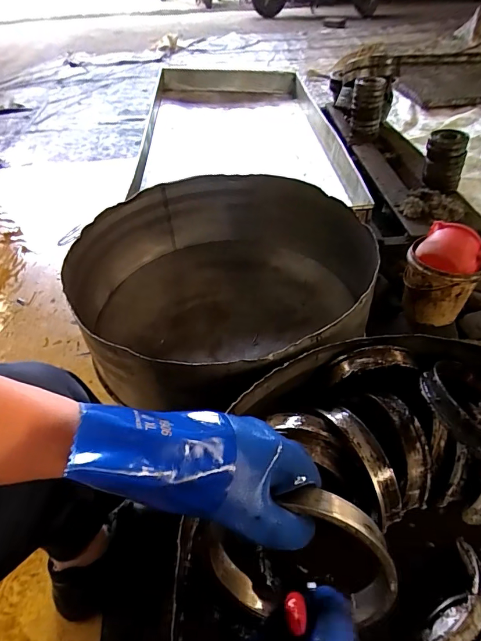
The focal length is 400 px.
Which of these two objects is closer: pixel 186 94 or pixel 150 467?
pixel 150 467

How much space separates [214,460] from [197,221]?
0.827 metres

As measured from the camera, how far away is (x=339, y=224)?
892mm

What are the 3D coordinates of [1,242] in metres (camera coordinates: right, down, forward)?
(-0.911, -0.298, 1.528)

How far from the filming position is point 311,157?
1.534m

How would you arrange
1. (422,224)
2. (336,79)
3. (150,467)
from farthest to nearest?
(336,79), (422,224), (150,467)

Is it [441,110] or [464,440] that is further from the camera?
[441,110]

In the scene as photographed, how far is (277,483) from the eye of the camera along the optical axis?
1.115 feet

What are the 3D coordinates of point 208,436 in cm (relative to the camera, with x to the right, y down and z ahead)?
(-2.7, 9.6, 33.1)

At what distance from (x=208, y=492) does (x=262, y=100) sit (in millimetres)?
2130

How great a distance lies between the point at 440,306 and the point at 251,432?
2.552 ft

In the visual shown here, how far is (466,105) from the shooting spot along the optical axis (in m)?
1.972

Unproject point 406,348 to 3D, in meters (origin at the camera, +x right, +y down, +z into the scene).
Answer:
(0.238, 0.040, 0.575)

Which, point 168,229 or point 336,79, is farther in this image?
point 336,79

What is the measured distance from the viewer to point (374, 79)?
1.475 metres

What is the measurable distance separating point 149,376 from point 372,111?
143.5 cm

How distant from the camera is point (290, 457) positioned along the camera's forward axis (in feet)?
1.107

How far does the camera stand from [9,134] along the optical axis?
91.14 inches

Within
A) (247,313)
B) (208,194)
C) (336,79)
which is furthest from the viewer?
(336,79)

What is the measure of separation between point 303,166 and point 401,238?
1.975 feet

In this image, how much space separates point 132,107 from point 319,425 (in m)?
2.541

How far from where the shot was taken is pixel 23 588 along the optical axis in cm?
70.1

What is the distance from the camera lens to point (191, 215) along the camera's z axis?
1034 millimetres
